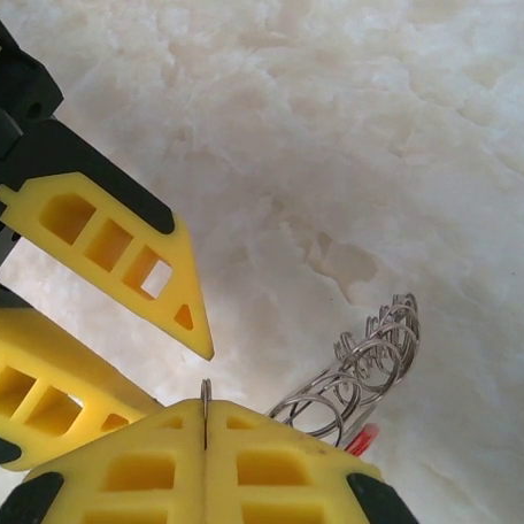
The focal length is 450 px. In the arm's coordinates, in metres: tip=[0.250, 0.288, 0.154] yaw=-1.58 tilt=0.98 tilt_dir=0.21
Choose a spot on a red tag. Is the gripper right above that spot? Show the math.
Red tag: at (369, 432)
Where the gripper would land: (301, 463)
Gap right in the image ~ 0.033 m
Gap up in the image ~ 0.012 m
Image right, in the arm's axes = (cos(yaw), sin(yaw)) = (cos(-1.58), sin(-1.58)) = (-0.009, -1.000)
Image up, in the arm's axes = (-sin(yaw), cos(yaw)) = (1.000, -0.009)
Move = gap right * image right + gap up * image up = 0.033 * (-0.009, -1.000) + 0.012 * (1.000, -0.009) = (0.012, -0.033) m
New position = tip + move = (0.250, 0.288) + (0.012, -0.033) = (0.262, 0.255) m
Distance to move = sqrt(0.012**2 + (-0.033)**2) = 0.035 m
Lined up (within 0.02 m)? 0.035 >= 0.02, so no
